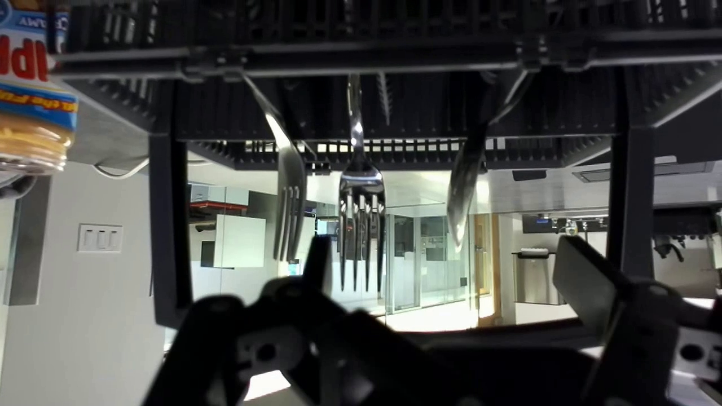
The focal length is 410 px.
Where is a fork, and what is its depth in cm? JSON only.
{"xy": [362, 196], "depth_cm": 20.8}
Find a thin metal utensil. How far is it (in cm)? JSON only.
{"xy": [510, 85], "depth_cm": 16.4}
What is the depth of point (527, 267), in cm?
314.2
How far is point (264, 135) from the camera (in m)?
0.201
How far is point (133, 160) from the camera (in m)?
0.824
